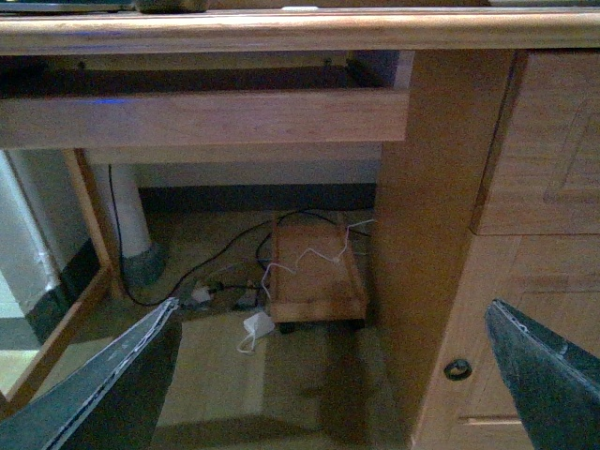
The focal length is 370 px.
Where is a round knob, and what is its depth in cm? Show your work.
Pixel: (458, 369)
Edge pixels: (447, 377), (469, 363)
Apparent size = sqrt((469 - 447)**2 + (377 - 363)**2) = 26 px
True size ~ 3.9 cm
Distance = focal length * true size / apparent size = 370 * 3.9 / 26 = 55.5 cm
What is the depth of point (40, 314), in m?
0.945
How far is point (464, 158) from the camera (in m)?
0.447
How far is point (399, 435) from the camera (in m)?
0.748
